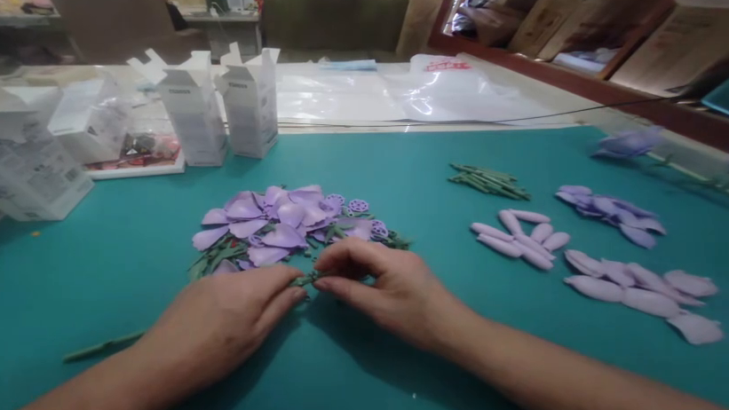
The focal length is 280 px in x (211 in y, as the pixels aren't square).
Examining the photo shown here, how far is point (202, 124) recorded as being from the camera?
0.342m

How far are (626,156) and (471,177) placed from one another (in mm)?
325

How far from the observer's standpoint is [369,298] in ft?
0.763

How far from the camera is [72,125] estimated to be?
0.306 metres

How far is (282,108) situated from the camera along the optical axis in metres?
0.628

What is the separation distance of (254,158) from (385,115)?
377 millimetres

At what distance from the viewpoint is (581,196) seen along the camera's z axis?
50.1 centimetres

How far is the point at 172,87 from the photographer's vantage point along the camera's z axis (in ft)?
0.925

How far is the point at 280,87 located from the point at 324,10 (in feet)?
2.699

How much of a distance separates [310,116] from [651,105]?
0.701 m

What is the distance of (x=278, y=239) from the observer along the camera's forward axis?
330 millimetres

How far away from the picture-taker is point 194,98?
0.997 ft

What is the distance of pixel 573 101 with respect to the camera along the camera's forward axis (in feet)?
2.499

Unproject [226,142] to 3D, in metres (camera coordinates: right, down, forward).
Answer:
(-0.252, -0.149, 0.456)

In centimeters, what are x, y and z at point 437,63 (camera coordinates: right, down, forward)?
(25.0, -65.2, 94.8)

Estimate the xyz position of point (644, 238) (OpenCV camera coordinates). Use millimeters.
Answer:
(342, 46, 459)

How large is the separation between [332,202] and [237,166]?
0.196 meters
